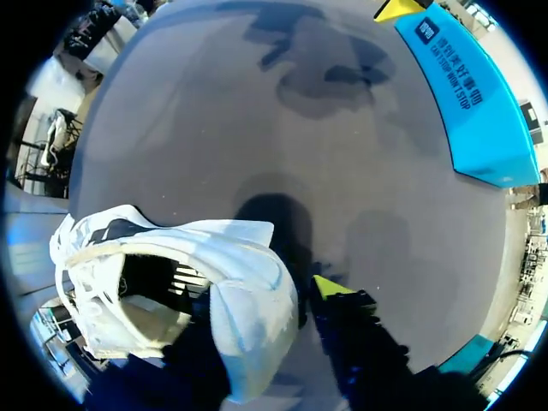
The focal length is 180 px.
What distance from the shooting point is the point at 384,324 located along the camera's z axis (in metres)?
0.159

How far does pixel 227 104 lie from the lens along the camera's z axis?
0.155 metres

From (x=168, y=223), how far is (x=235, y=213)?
0.072m

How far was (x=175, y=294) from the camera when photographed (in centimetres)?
10.3

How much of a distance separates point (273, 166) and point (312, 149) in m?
0.039

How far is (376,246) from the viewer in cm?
16.0

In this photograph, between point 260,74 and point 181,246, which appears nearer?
point 181,246

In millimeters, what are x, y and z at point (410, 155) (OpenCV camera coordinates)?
(144, -64, 165)

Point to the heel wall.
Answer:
(258, 300)

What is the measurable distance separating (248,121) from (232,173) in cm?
5.4

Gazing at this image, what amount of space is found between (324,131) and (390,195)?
93mm

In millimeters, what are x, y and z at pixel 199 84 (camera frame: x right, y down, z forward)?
(-102, -147, 154)

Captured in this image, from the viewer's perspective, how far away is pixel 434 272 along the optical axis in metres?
0.164

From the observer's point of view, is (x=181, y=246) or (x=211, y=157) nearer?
(x=181, y=246)

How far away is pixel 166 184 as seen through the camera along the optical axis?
0.493 feet

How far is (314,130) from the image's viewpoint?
0.523 ft

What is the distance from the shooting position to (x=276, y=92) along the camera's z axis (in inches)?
6.24
